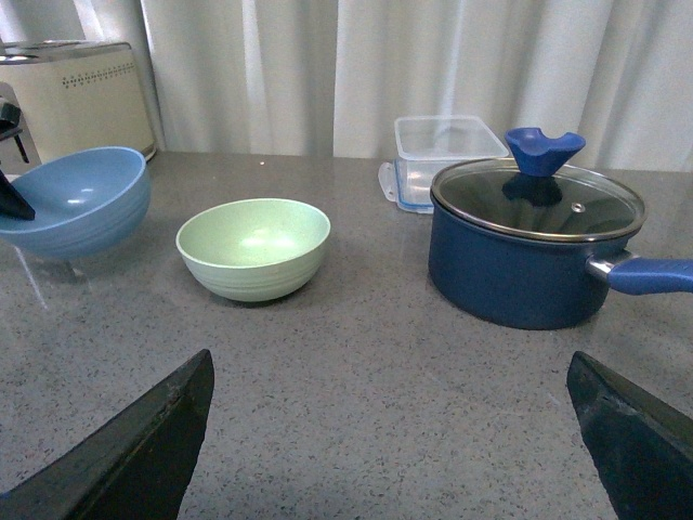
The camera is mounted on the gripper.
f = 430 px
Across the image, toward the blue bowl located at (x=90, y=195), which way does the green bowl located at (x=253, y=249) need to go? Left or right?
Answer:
left
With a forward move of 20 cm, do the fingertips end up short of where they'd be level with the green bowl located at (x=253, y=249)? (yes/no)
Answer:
Yes
